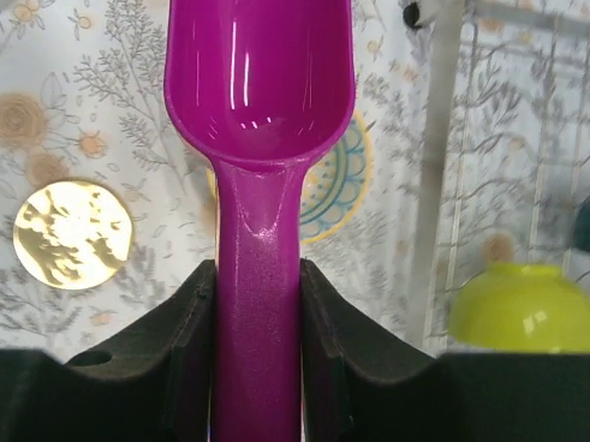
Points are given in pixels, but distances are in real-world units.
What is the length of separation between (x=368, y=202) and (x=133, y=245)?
0.661 ft

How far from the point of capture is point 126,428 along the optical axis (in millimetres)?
52

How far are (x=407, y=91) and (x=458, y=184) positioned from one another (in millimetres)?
98

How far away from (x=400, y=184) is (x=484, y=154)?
91 millimetres

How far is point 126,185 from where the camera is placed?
35.6cm

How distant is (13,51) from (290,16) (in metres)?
0.265

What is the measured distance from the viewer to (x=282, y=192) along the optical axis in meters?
0.128

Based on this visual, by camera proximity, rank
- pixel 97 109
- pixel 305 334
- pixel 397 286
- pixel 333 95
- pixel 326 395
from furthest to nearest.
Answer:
pixel 397 286, pixel 97 109, pixel 333 95, pixel 305 334, pixel 326 395

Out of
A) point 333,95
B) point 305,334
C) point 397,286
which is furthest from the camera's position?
point 397,286

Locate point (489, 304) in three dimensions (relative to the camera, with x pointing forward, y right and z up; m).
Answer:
(0.356, 0.142, -0.061)

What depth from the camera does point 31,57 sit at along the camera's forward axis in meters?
0.325

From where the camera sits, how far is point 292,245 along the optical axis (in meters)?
0.126

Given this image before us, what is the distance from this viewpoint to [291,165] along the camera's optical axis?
0.428 ft

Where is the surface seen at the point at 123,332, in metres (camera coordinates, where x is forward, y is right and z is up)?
(0.087, -0.032, -0.021)

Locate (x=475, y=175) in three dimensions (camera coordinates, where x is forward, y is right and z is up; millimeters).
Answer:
(450, 167, 42)

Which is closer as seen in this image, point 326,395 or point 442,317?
point 326,395

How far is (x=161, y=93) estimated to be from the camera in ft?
1.167

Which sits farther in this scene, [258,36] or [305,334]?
[258,36]

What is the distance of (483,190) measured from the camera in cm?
45.5

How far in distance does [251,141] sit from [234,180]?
2.9cm

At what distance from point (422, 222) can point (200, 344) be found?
30.4cm

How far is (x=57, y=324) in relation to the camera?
13.85 inches

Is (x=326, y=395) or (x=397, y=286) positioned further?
(x=397, y=286)
